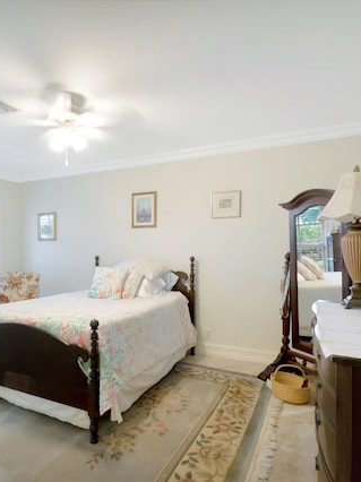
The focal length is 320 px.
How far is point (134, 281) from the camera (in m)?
3.403
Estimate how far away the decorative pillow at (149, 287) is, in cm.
345.0
